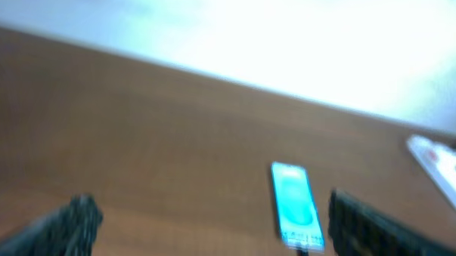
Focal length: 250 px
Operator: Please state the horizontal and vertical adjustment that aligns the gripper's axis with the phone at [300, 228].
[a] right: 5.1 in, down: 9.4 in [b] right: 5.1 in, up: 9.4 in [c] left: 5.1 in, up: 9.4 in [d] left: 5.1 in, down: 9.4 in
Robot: [a] right: 5.1 in, down: 9.4 in
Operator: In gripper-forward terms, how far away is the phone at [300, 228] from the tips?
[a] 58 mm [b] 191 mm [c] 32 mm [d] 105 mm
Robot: [b] 191 mm
